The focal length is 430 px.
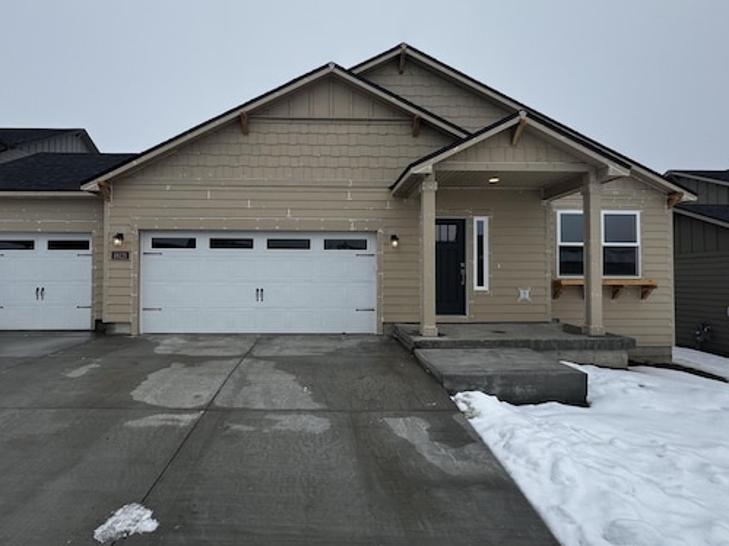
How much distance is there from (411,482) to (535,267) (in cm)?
683

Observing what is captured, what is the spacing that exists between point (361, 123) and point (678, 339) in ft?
35.7

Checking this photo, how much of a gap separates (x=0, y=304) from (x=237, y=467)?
8908mm

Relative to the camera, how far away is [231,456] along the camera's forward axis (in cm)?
326

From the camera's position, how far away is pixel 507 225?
8864 mm

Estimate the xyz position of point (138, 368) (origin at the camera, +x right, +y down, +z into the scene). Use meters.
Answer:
(-3.01, 1.26, 5.65)

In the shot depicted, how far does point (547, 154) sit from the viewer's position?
6938 millimetres

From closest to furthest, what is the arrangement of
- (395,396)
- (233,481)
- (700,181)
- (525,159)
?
(233,481)
(395,396)
(525,159)
(700,181)

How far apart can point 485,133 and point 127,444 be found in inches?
239

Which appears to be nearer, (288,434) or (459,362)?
(288,434)

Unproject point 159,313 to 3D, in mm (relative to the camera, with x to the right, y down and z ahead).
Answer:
(-4039, 780, 8361)

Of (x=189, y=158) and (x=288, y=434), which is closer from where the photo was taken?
(x=288, y=434)

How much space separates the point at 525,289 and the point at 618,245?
2.23 meters

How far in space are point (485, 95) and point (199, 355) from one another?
8540 mm

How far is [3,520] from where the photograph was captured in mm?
2385

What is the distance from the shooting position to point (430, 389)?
5.00m

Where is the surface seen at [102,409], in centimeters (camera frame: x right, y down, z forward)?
(-254, 132, 412)

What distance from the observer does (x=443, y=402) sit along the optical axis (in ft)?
15.1

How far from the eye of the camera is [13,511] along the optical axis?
2.47 meters

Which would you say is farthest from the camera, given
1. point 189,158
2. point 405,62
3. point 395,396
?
point 405,62

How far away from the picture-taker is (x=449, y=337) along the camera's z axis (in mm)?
6828

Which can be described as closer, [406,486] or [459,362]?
[406,486]

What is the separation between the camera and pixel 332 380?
5.33 meters
